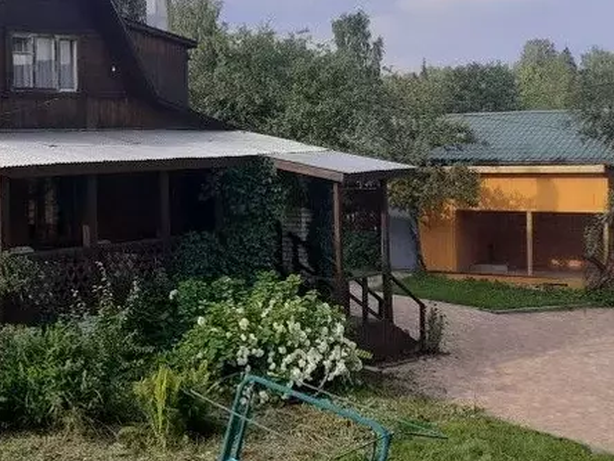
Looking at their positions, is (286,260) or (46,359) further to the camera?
(286,260)

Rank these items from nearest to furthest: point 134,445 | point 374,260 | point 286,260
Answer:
point 134,445 → point 286,260 → point 374,260

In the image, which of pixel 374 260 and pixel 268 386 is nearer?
pixel 268 386

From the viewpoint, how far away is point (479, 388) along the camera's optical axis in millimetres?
13479

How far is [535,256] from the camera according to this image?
2727 cm

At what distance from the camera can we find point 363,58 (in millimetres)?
30860

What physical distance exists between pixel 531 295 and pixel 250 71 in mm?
8519

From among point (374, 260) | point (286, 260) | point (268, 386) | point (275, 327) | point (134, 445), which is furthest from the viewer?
point (374, 260)

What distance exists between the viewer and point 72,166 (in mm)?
13267

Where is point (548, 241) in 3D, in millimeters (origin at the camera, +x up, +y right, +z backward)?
(-215, 6111, -27397)

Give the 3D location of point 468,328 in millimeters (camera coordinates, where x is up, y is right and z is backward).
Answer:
(-1642, 2697, -18181)

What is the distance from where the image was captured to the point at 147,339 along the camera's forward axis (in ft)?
43.9

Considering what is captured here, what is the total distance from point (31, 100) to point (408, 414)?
25.9 feet

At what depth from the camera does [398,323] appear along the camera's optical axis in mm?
18329

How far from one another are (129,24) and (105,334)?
29.1 feet

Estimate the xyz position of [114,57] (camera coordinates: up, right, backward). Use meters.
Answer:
(2.99, -3.33, -17.07)

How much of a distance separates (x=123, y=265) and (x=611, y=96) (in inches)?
562

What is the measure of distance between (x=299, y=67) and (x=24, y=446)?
16.5 metres

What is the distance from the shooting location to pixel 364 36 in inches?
1941

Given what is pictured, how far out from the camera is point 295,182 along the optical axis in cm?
1769

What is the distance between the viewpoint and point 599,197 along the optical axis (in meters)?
24.3

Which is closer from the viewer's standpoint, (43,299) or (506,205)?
(43,299)

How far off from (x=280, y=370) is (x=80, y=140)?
5.49 meters
